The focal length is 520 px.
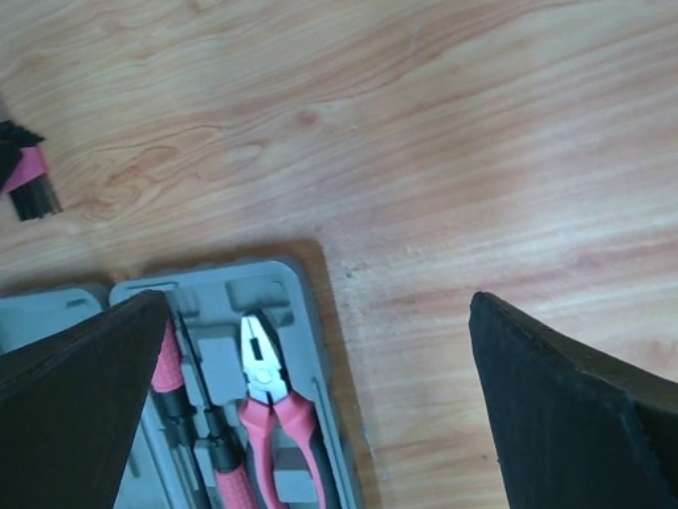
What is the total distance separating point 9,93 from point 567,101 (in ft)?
1.042

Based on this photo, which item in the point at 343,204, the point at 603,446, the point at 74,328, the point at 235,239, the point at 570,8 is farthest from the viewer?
the point at 235,239

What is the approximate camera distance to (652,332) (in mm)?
263

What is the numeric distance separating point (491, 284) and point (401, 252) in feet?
0.166

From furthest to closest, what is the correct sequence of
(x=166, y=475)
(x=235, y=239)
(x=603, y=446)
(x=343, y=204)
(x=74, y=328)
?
(x=166, y=475) → (x=235, y=239) → (x=343, y=204) → (x=74, y=328) → (x=603, y=446)

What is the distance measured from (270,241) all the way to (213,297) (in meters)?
0.049

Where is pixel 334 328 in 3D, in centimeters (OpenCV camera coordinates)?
(-0.3, 4.3, 30.6)

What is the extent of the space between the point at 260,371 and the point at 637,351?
0.672 ft

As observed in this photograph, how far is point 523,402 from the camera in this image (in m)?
0.110

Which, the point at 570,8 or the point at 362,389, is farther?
the point at 362,389

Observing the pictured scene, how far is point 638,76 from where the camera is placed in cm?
22.9

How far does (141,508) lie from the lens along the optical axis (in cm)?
38.3

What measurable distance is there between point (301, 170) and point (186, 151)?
0.070m

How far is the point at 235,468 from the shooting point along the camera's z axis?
32.9cm

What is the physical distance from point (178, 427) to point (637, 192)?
0.295 m

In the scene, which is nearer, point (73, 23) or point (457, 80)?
point (457, 80)

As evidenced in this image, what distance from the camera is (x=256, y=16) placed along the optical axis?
10.25 inches

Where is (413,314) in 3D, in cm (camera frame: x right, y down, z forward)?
(4.2, 3.4, 29.1)

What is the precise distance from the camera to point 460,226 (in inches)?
10.61

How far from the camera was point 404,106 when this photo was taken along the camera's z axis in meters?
0.257

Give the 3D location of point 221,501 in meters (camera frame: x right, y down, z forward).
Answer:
(-0.079, 0.166, 0.349)

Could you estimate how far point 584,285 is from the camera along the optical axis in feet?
0.866

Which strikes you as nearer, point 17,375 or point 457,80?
point 17,375
